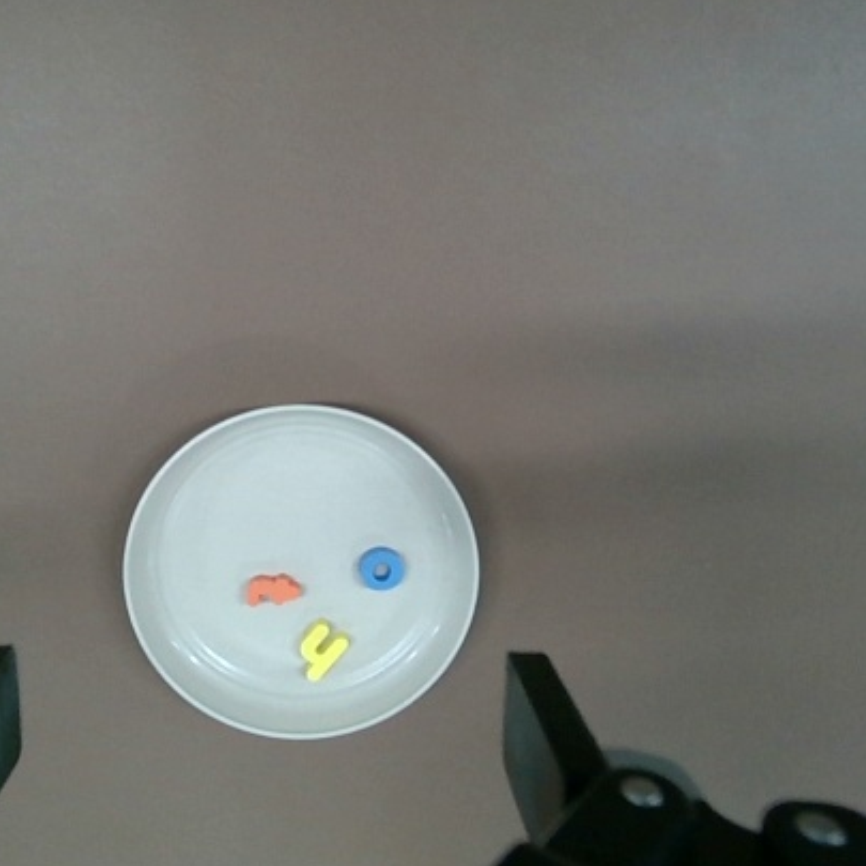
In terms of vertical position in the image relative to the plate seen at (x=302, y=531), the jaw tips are further down.
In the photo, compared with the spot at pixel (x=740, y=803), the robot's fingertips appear higher.
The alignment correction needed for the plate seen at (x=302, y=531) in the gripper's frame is 0.1 cm right and 7.0 cm down.
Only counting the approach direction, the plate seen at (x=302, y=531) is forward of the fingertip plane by 30.8 cm.
